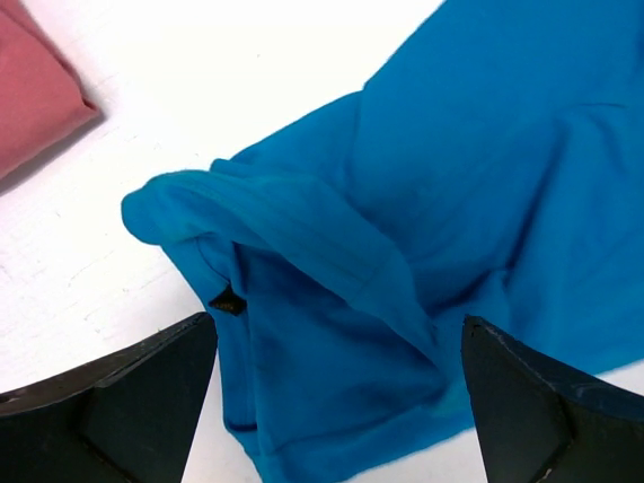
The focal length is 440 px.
Straight-line distance, gripper fingertips to the blue cloth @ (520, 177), in inches? Reply in plain English. -> Measured from the fingertips, the blue cloth is 5.0in away.
Straight-line distance, gripper fingertips to the small black tag, in inches? Reply in plain English. -> Measured from the fingertips, the small black tag is 4.1in away.
